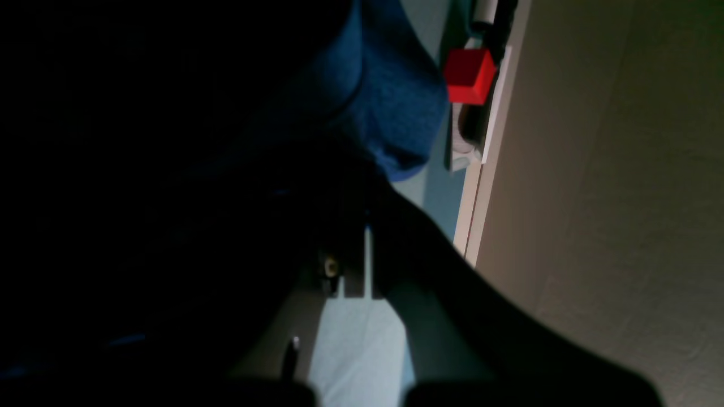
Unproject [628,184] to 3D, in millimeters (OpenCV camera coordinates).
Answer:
(296, -22, 343)

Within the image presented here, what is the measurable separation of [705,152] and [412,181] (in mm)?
310

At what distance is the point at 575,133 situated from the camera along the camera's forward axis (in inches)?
14.10

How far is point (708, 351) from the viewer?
339mm

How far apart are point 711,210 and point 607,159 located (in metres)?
0.106

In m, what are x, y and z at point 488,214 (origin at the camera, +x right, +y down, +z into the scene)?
(0.181, 0.015, 0.446)

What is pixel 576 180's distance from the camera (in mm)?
370

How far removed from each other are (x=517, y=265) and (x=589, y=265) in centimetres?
8.4

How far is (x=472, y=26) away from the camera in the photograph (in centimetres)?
24.7

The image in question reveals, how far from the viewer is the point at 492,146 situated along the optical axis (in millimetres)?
388

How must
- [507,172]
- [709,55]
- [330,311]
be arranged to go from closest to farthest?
[330,311] → [709,55] → [507,172]

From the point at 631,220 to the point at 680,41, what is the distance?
0.184m

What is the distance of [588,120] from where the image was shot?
347 mm

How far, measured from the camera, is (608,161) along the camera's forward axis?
1.140 ft

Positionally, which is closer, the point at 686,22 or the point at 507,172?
the point at 686,22

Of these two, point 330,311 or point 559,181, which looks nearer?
point 330,311

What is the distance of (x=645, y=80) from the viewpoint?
1.025ft

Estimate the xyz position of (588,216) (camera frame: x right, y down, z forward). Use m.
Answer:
(0.273, 0.015, 0.373)

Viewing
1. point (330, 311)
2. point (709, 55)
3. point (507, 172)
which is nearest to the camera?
point (330, 311)

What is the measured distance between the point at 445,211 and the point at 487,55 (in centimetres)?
15.0

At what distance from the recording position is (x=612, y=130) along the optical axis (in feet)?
1.110

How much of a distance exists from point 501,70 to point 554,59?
0.315ft
